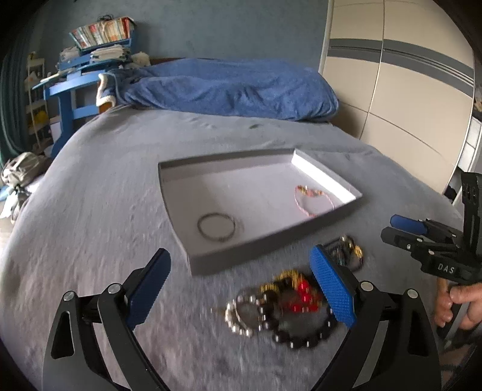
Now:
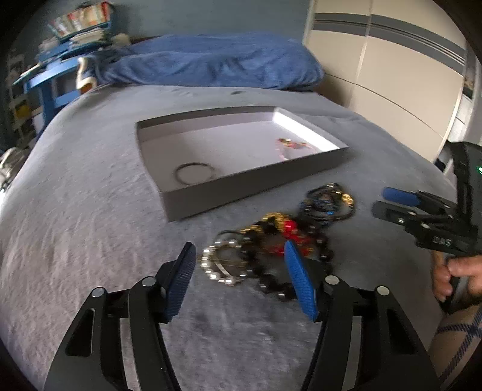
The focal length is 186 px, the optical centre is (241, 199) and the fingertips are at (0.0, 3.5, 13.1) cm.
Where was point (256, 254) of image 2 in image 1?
[272, 311]
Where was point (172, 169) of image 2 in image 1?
[195, 219]
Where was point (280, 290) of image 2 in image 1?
[290, 340]
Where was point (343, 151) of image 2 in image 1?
[358, 199]
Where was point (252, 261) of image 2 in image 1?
[268, 317]
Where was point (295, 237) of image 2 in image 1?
[307, 296]
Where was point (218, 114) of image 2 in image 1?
[239, 157]
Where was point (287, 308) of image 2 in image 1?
[294, 355]
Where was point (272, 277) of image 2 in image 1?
[284, 330]
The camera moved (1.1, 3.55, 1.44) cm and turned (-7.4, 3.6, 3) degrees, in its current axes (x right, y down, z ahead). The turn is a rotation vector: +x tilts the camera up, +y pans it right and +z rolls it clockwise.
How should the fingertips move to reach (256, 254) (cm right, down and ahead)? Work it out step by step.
In image 1: (272, 311)
Lens distortion: too large to triangulate
Estimated depth ≈ 13.5 cm
Right of the camera ≈ 1.2 cm
Down from the camera ≈ 4.2 cm
Offset = (right, down, depth) − fingertips = (1.2, 4.2, 13.5) − (0.0, 3.5, 13.1) = (1.2, 0.7, 0.4) cm
Would the fingertips close on that exact spot? yes
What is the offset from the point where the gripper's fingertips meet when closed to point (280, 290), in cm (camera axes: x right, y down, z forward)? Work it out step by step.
In image 1: (290, 340)
Lens distortion: too large to triangulate
Estimated depth ≈ 11.7 cm
Right of the camera ≈ 2.8 cm
Down from the camera ≈ 6.4 cm
Offset = (right, down, depth) − fingertips = (2.8, 6.4, 11.7) − (0.0, 3.5, 13.1) = (2.8, 2.9, -1.4) cm
Would the fingertips close on that exact spot? no
